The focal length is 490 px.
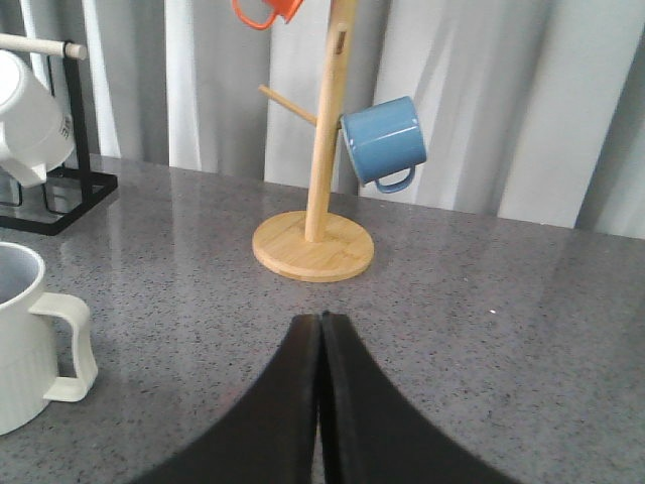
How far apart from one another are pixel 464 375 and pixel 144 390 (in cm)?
24.0

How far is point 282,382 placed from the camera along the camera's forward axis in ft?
0.27

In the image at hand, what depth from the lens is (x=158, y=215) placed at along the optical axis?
565 mm

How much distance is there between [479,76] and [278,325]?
0.36 m

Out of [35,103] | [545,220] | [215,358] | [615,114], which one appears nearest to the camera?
[215,358]

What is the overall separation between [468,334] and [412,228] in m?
0.19

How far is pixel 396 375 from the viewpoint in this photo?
1.256 ft

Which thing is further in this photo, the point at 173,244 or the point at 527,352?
the point at 173,244

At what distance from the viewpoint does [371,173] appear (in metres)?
0.46

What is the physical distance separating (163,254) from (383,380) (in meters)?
0.45

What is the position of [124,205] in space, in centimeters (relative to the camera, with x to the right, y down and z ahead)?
(-23.4, -3.1, 57.6)

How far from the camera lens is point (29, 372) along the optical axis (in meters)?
0.30

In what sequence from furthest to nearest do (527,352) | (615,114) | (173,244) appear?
(615,114) → (173,244) → (527,352)

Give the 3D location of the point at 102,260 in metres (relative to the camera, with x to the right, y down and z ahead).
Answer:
(-0.216, 0.028, 0.479)

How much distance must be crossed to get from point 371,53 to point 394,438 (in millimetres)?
584

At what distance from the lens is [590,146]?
57.5 centimetres

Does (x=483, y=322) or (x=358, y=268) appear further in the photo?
(x=358, y=268)

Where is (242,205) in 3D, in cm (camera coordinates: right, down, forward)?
(-10.3, -3.3, 60.5)

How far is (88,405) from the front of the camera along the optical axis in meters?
0.33

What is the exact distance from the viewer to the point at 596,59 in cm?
52.9

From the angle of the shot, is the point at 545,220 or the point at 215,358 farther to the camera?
the point at 545,220

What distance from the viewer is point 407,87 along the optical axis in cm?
58.0

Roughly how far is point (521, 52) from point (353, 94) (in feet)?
0.65
